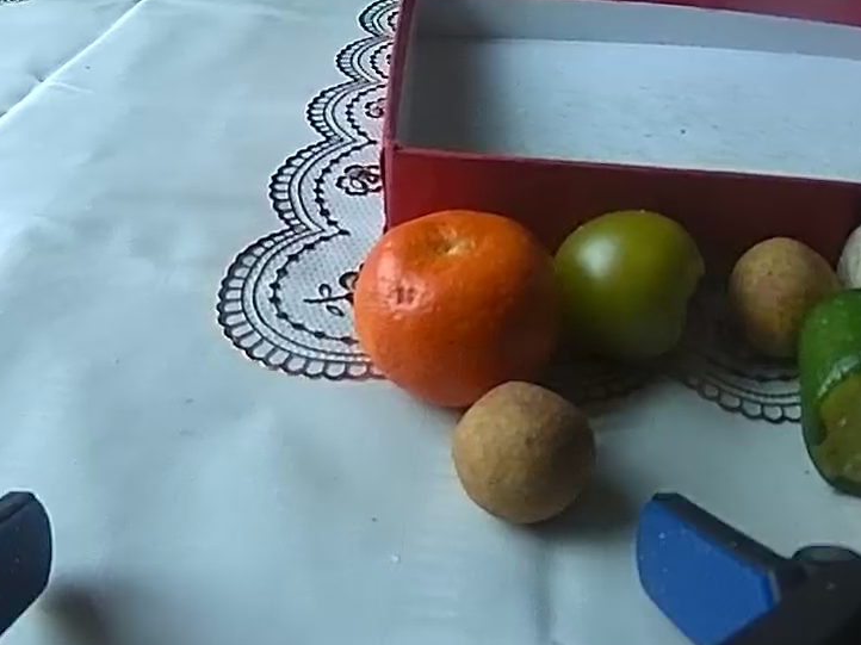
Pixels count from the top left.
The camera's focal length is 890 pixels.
How wide do my fingers need to spread to hold the small brown fruit located at (521,442)? 2.5 cm
For my depth test, please say which of the small brown fruit located at (521,442) and the green round fruit located at (633,265) is the farther object. the green round fruit
Distance of the mandarin located at (454,297) relative to the small brown fruit located at (521,442)? 3.5 cm
